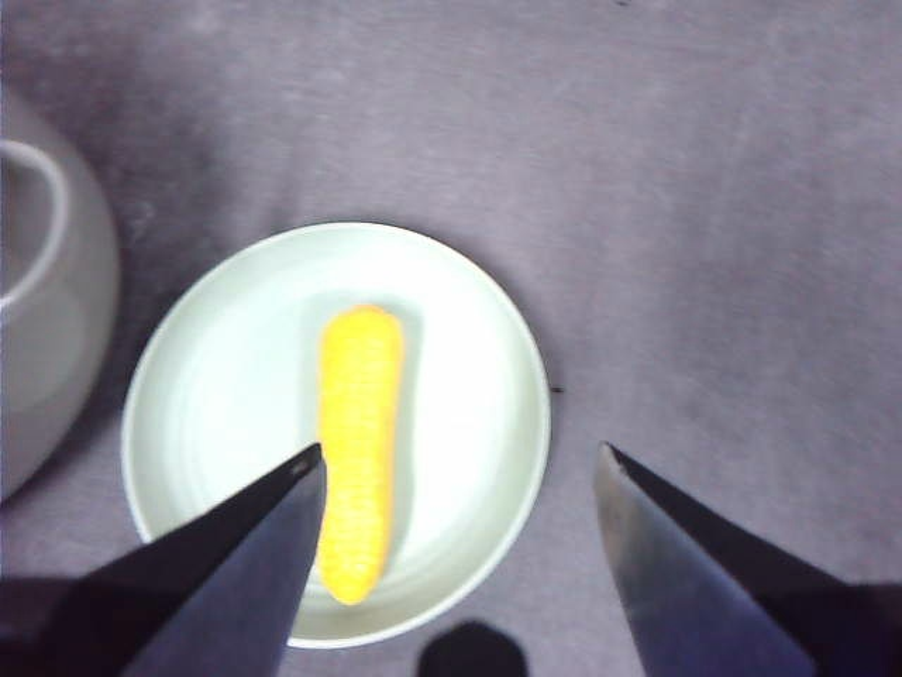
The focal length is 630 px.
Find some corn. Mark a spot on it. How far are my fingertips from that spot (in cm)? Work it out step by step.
Where the fingertips would meet: pixel (461, 459), depth ≈ 13.4 cm
Corn: pixel (361, 351), depth ≈ 29.7 cm
Ahead = object depth - fingertip depth = 29.7 - 13.4 = 16.3 cm
Right of the fingertips ≈ -4.7 cm
Down from the fingertips ≈ -1.9 cm
Straight-line distance = √(ahead² + right² + down²) = √(16.3² + (-4.7)² + (-1.9)²) = 17.1 cm
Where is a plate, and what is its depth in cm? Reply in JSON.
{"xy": [220, 408], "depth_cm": 32.8}
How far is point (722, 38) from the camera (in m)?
0.390
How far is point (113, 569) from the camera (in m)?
0.083
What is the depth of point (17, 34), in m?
0.399
